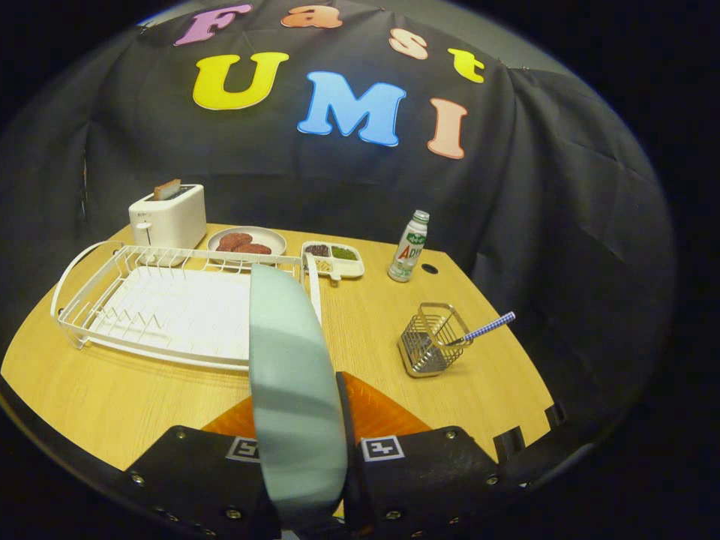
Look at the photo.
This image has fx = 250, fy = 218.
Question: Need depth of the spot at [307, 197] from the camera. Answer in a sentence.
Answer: The spot at [307, 197] sits about 78.0 centimetres away.

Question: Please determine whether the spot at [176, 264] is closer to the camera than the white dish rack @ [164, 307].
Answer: no

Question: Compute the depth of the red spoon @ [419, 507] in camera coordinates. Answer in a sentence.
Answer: This photo doesn't show any red spoon.

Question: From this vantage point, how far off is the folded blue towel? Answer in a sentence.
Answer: I can't spot any folded blue towel.

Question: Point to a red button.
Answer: This photo doesn't show any red button.

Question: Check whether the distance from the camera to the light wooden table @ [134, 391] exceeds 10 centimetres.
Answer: yes

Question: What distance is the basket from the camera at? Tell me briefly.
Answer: 34.0 centimetres or so.

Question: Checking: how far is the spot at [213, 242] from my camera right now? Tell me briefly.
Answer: Around 52.2 centimetres.

